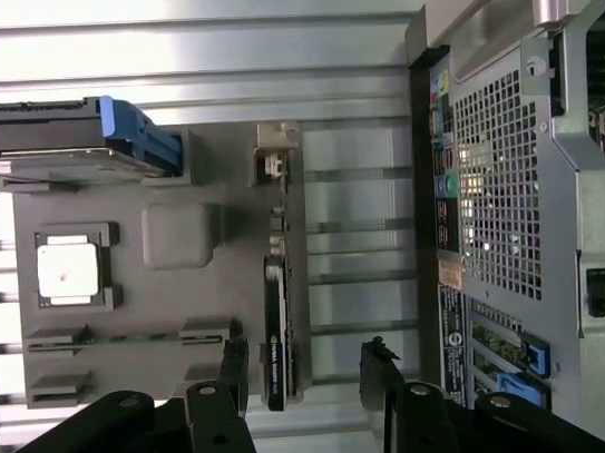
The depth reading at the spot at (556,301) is 7.6 inches.
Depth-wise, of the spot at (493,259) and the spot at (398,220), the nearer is the spot at (493,259).
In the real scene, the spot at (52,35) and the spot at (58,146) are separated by 8.1 inches, point to point.
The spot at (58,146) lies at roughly 6.9 inches from the camera.
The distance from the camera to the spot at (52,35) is 12.7 inches.
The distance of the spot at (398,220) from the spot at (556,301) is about 6.2 inches.
